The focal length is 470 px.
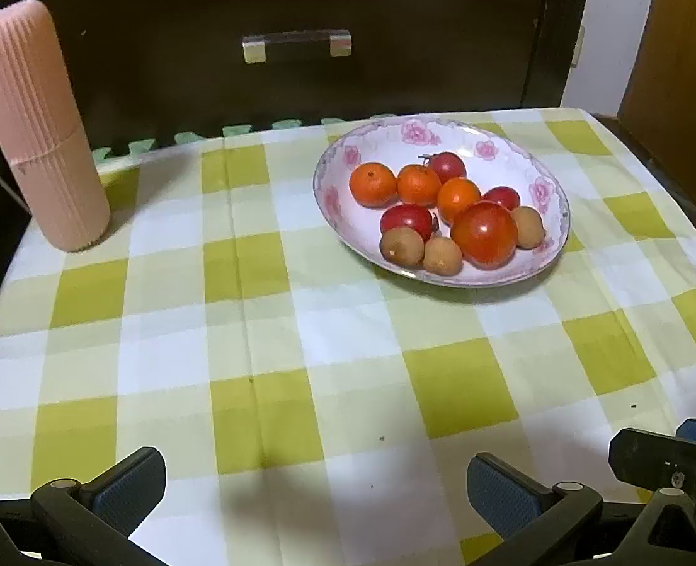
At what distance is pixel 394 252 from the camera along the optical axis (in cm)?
27.4

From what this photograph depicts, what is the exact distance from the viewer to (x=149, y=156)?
0.387m

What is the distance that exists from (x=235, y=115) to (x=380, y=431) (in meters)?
0.313

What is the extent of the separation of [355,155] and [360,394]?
19.0cm

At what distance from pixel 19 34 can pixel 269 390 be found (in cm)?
25.0

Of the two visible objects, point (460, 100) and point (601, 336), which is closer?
point (601, 336)

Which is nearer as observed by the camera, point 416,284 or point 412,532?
point 412,532

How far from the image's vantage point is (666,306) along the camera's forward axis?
0.963ft

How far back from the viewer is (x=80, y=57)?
0.328 meters

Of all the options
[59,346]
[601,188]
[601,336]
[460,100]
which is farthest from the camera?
[460,100]

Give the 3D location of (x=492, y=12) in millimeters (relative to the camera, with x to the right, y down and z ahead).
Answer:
(132, -248, 362)

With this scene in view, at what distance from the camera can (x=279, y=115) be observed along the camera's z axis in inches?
16.38

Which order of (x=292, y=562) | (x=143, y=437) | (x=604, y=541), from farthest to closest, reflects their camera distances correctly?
(x=143, y=437), (x=292, y=562), (x=604, y=541)

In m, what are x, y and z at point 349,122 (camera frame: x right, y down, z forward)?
(0.003, -0.149, 0.418)

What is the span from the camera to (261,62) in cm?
37.4

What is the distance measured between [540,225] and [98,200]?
12.15 inches

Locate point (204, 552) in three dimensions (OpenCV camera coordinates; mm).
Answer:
(-66, 124, 185)

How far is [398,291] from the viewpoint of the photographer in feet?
0.973

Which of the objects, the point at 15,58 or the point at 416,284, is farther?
the point at 416,284

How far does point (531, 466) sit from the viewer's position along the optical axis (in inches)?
8.74

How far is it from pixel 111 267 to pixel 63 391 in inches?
3.92

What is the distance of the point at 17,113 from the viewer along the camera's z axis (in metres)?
0.215

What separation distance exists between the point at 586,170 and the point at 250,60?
0.307 metres
